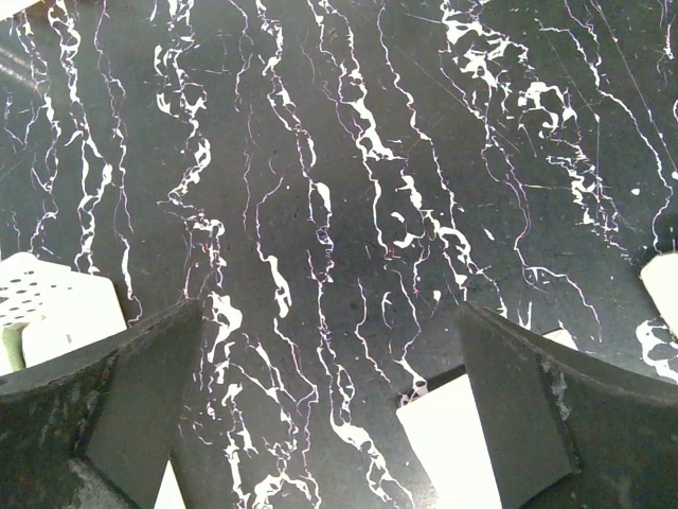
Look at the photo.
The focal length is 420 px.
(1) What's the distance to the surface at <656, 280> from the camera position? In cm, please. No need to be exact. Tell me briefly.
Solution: Measured from the camera, the surface at <656, 280> is 27 centimetres away.
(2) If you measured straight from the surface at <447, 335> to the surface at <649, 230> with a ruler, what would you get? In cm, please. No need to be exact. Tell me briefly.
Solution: Measured point to point, the surface at <447, 335> and the surface at <649, 230> are 16 centimetres apart.
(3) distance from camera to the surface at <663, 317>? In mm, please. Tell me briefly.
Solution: The surface at <663, 317> is at a depth of 271 millimetres.
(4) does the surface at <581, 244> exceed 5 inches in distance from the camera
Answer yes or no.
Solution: yes
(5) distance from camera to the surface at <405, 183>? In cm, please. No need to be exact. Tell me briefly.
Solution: The estimated depth of the surface at <405, 183> from the camera is 33 centimetres.
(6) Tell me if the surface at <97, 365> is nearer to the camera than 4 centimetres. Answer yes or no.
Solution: no
